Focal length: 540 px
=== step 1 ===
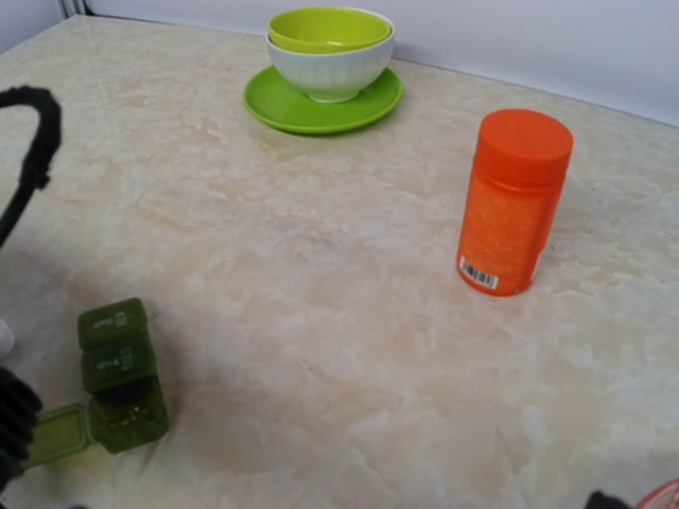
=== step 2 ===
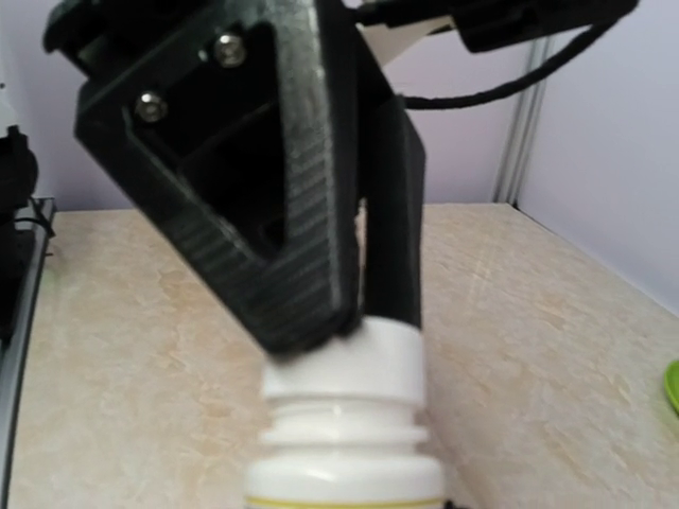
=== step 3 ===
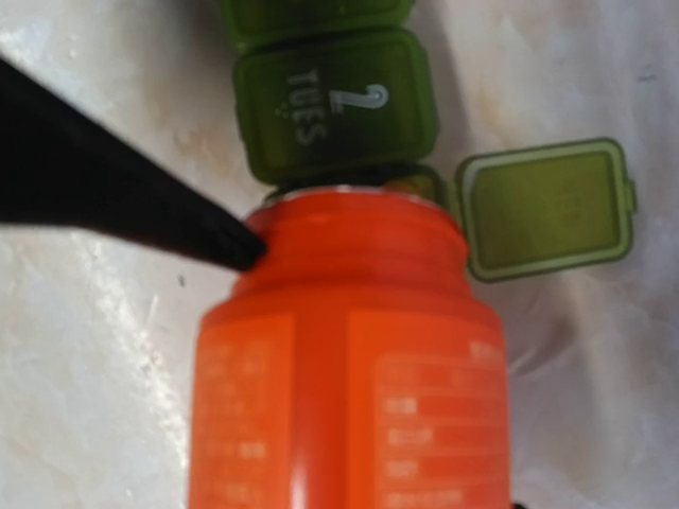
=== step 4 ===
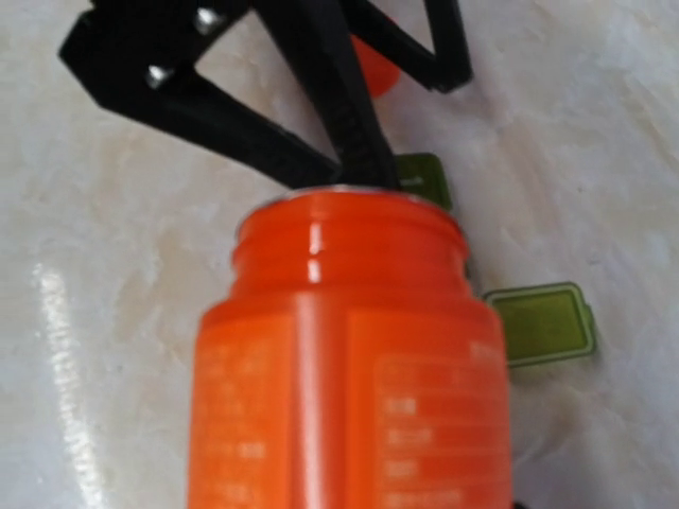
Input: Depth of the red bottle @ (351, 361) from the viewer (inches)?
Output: 2.6
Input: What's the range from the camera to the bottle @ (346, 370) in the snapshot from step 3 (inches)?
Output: 2.6
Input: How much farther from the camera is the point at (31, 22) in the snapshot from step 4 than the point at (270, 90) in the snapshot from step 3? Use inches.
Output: 6.0
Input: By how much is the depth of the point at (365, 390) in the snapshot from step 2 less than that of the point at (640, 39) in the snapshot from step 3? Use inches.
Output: 2.1
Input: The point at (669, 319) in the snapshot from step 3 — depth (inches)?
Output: 5.6
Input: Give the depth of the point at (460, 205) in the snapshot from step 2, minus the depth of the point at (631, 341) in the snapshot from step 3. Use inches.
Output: 28.3
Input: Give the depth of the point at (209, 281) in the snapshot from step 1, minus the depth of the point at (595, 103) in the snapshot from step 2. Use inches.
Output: -15.8
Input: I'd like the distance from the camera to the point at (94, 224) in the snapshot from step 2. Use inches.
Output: 24.5
